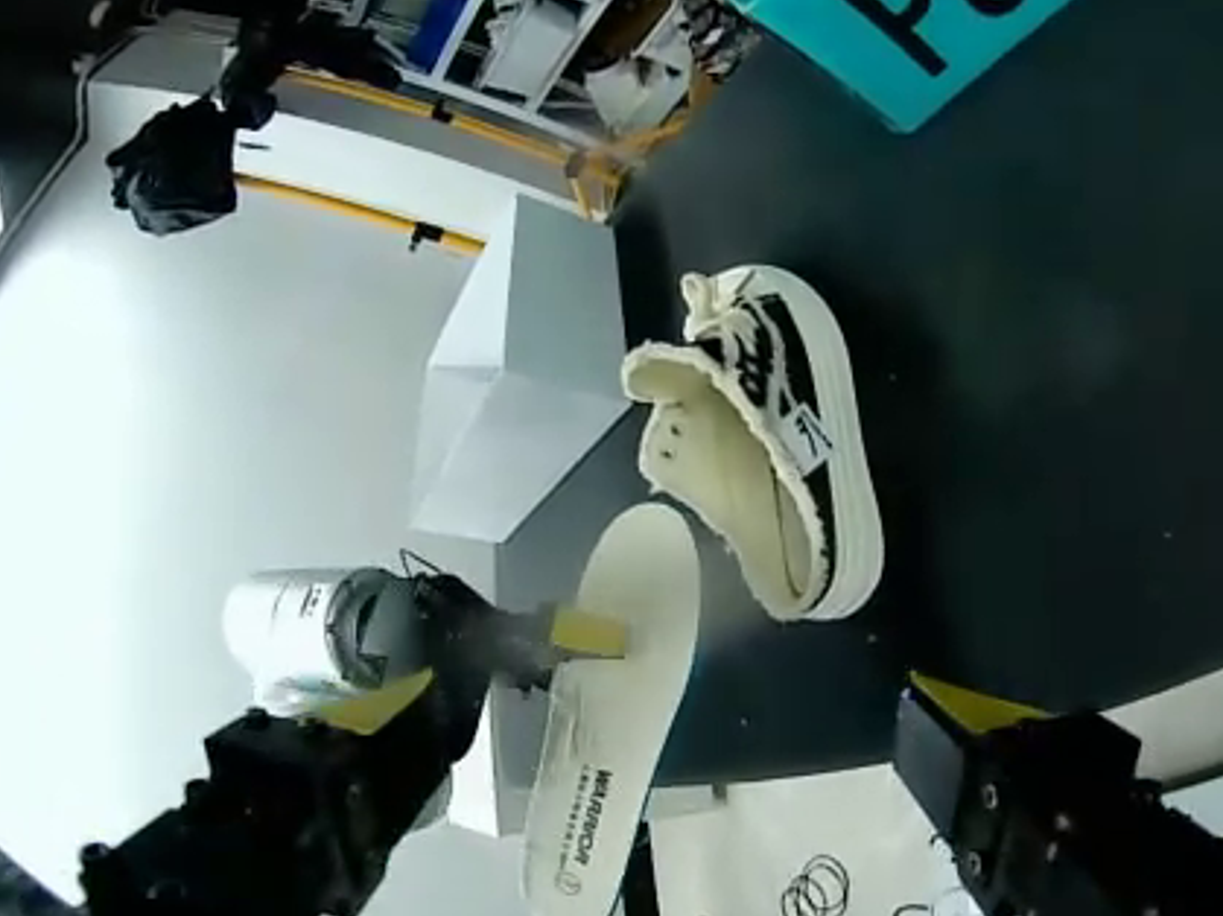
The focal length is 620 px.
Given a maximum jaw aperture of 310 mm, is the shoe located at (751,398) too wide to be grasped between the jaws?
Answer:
No.
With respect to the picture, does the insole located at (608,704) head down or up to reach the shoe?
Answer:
up
